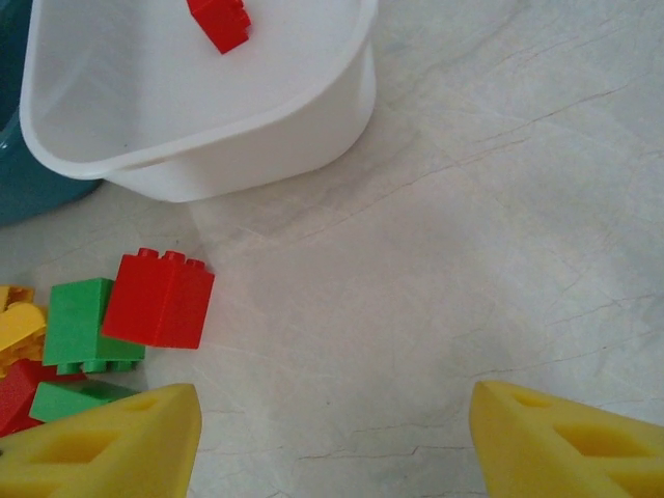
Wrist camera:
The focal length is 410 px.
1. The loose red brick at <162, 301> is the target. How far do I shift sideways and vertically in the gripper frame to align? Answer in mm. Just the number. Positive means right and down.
(-74, 25)
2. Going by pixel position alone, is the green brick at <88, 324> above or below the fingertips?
above
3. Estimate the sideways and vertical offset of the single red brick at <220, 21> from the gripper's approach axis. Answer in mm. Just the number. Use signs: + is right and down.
(-62, -88)
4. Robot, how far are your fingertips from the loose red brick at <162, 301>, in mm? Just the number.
112
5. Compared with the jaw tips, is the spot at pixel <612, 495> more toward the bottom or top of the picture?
bottom
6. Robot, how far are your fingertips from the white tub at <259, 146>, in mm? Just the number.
106
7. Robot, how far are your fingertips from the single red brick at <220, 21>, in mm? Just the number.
218
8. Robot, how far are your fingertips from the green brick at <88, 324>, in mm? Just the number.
145
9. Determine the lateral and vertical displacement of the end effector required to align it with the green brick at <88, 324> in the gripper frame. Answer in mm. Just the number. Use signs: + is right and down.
(-112, 40)
